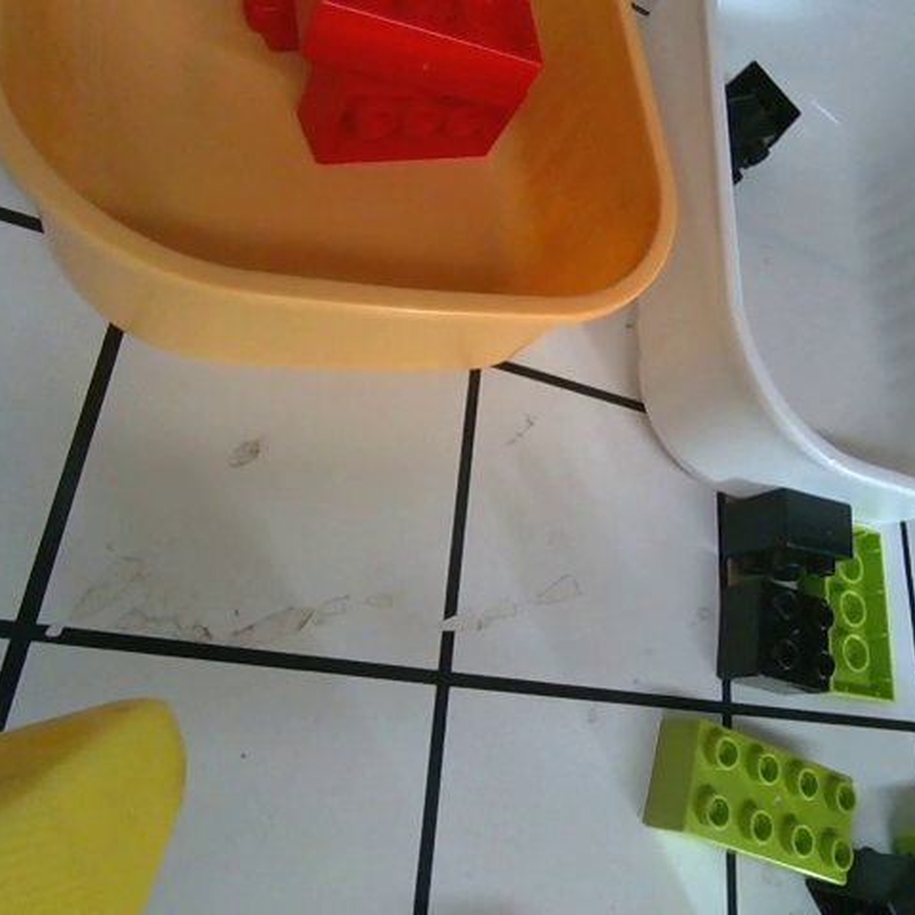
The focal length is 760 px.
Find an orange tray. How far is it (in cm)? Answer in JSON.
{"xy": [145, 122], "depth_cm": 21.0}
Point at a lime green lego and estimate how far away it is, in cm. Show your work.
Position in the image: (729, 790)
Endpoints: (739, 851), (771, 747)
Span in pixels = sqrt((771 - 739)^2 + (851 - 747)^2) = 109 px
Actual span ≈ 3.0 cm
Distance = focal length * actual span / span in pixels = 760 * 3.0 / 109 = 20.9 cm
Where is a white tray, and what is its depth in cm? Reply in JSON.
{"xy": [843, 344], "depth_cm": 33.2}
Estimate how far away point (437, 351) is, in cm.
20.3
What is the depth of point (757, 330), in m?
0.307
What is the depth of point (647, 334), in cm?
26.1
